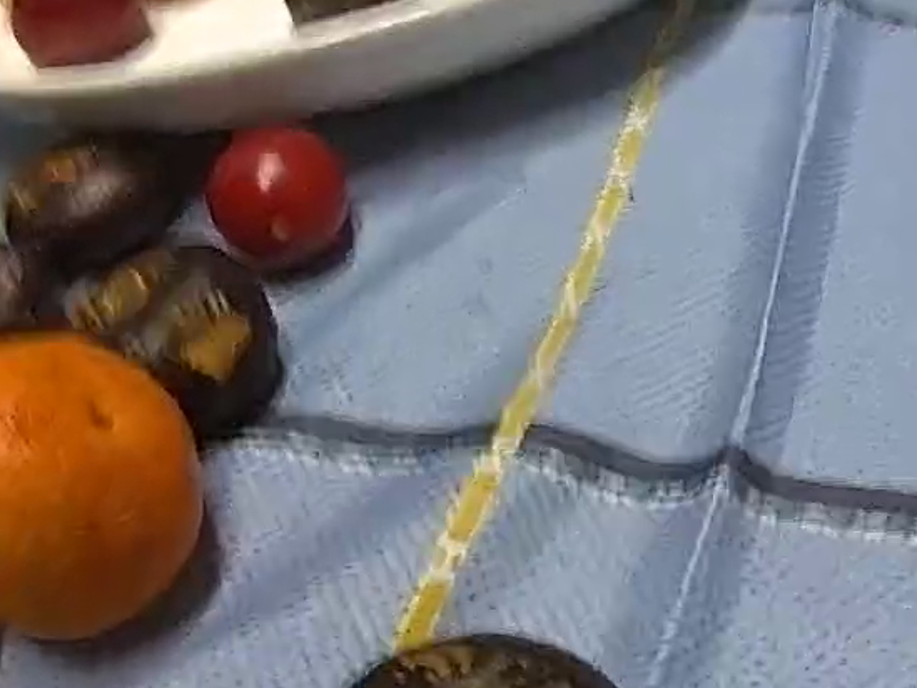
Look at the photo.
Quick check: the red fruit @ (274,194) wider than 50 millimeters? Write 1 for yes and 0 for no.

0

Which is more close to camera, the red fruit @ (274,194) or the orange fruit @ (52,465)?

Between the red fruit @ (274,194) and the orange fruit @ (52,465), the one closer to the camera is the orange fruit.

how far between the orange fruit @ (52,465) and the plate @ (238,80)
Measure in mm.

Between the orange fruit @ (52,465) and the plate @ (238,80), the distance is 103 millimeters.

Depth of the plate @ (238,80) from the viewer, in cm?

Looking through the camera, the plate @ (238,80) is about 19.7 centimeters away.

